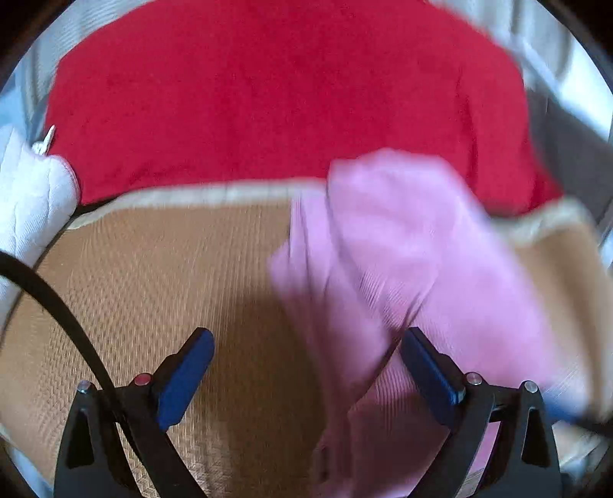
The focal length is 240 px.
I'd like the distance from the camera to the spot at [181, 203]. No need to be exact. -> I'd say 34 cm.
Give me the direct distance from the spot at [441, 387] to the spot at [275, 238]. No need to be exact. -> I'd say 27 cm.
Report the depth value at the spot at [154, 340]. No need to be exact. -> 20 cm or so.
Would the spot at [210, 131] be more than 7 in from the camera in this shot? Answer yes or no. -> yes
